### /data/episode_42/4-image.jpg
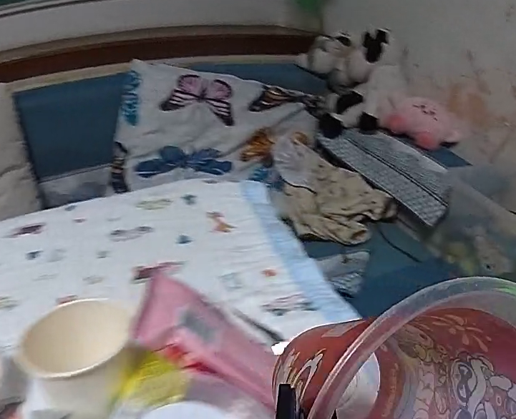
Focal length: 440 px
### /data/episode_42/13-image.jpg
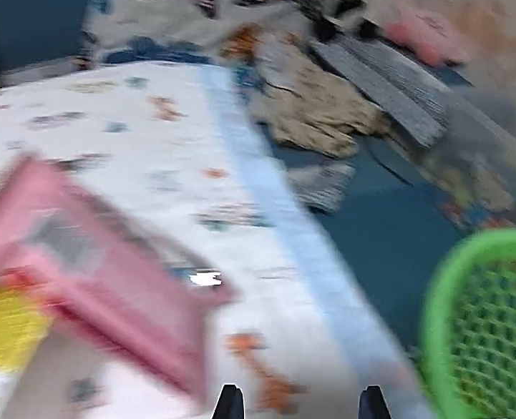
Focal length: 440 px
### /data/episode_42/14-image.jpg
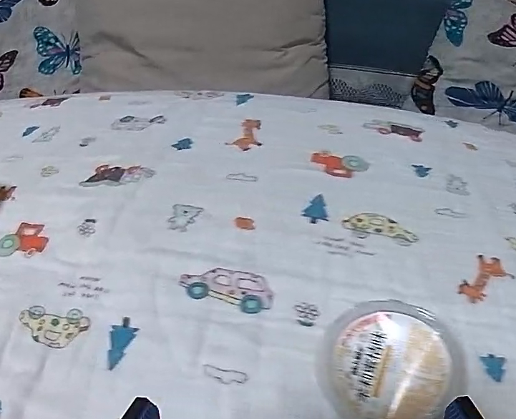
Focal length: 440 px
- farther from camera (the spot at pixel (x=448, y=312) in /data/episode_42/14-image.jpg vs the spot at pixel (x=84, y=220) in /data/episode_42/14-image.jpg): spot at pixel (x=84, y=220) in /data/episode_42/14-image.jpg
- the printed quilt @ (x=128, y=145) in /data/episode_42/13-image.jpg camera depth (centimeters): 36.0
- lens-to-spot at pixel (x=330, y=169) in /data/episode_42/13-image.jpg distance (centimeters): 88.9
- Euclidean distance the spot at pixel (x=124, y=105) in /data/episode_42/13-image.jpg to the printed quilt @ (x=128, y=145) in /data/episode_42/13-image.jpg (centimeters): 7.7
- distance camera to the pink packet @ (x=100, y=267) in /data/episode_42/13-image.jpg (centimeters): 17.1
